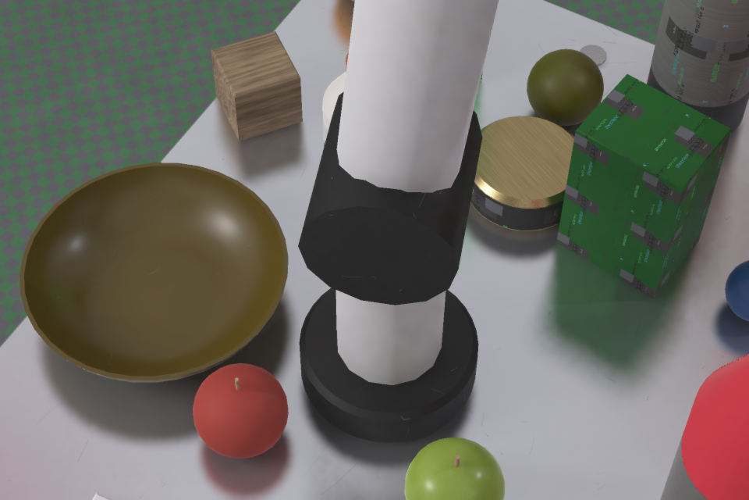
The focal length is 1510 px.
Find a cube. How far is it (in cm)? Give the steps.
Pixel: (257, 86)
Edge pixels: (244, 40), (272, 131)
Apparent size = √((272 - 244)² + (131 - 40)²) = 95 px
True size ≈ 6.9 cm
Distance from the camera = focal length · true size / apparent size = 1510 · 6.9 / 95 = 109.7 cm
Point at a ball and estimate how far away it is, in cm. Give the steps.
Pixel: (565, 87)
Edge pixels: (537, 114), (591, 60)
Apparent size = √((591 - 537)² + (114 - 60)²) = 76 px
True size ≈ 5.5 cm
Distance from the camera = focal length · true size / apparent size = 1510 · 5.5 / 76 = 109.3 cm
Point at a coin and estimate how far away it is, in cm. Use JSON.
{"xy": [594, 53], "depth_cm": 117.9}
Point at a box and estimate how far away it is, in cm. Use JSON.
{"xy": [640, 183], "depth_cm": 96.9}
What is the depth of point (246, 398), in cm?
93.2
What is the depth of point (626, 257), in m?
1.030
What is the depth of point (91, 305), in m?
1.033
